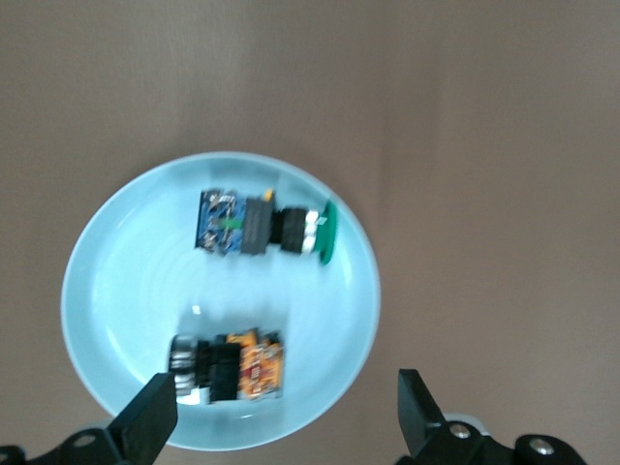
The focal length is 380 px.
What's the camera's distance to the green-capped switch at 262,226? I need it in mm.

around 211 millimetres

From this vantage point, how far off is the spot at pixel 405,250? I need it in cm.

around 25.8 centimetres

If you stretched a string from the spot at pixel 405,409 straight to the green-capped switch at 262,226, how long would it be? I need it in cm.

around 11.9 centimetres

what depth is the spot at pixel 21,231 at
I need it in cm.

around 21.7 centimetres

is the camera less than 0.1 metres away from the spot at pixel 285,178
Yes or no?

no

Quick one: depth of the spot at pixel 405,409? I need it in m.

around 0.137 metres

